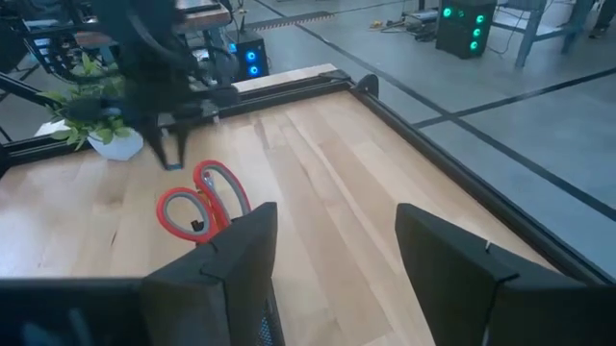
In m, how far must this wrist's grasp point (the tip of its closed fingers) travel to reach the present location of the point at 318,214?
0.313

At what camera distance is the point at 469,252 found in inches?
2.72

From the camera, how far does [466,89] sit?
2401 millimetres

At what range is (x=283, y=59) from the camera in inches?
129.77

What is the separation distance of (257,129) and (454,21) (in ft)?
9.919

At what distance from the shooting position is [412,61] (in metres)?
2.955

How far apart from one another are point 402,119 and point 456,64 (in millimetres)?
2657

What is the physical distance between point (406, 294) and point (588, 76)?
9.853 feet

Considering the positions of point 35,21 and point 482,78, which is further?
point 482,78

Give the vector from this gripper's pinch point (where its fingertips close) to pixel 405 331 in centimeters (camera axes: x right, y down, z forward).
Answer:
(7.9, 12.9, 18.1)

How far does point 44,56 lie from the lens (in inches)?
64.29

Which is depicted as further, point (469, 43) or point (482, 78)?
point (469, 43)

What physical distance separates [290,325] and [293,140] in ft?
1.104

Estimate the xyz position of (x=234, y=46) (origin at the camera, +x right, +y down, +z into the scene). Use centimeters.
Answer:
(-59.5, -100.1, 251.3)

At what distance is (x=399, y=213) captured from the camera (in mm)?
103

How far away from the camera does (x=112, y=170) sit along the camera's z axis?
54.9cm

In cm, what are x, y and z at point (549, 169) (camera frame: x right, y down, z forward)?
(123.5, -1.0, 160.1)

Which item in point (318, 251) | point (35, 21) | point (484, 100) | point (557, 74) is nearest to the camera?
point (318, 251)

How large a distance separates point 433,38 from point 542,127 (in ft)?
6.099

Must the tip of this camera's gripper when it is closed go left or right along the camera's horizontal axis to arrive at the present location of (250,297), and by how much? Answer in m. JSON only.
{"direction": "left", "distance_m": 0.025}

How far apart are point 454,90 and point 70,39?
8.172 ft

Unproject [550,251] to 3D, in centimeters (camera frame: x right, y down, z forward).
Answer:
(25.3, 8.4, 32.6)

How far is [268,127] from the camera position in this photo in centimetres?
62.0

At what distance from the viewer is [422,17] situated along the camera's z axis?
3568 millimetres

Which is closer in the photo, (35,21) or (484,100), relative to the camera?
(35,21)

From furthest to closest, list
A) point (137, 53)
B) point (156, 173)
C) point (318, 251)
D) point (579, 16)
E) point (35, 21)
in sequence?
1. point (579, 16)
2. point (35, 21)
3. point (156, 173)
4. point (318, 251)
5. point (137, 53)

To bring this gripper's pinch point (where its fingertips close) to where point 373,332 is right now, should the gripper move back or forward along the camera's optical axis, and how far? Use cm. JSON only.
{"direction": "forward", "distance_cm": 18.3}
